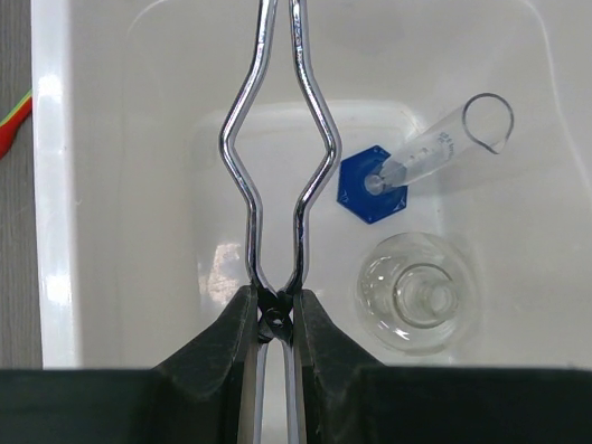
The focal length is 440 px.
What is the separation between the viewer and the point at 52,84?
0.145 meters

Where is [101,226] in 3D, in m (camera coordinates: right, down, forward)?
(-0.073, 0.002, 0.162)

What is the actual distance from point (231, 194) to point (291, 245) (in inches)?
2.30

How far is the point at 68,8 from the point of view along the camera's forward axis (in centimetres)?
14.9

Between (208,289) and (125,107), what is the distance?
157mm

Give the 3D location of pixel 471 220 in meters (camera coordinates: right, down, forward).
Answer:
(0.116, 0.000, 0.294)

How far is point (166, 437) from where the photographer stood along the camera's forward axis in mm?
42

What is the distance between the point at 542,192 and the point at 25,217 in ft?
1.088

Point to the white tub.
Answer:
[52, 218]

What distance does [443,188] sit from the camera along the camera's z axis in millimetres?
327

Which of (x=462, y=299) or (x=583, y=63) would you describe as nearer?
(x=583, y=63)

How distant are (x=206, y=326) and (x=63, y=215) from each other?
18.9 centimetres

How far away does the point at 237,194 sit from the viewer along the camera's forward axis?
12.78 inches

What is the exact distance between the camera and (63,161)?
0.466ft

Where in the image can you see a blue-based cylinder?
(376, 186)

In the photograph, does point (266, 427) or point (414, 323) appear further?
point (266, 427)

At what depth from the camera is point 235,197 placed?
32.4cm

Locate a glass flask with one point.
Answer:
[413, 296]

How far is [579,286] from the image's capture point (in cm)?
20.5
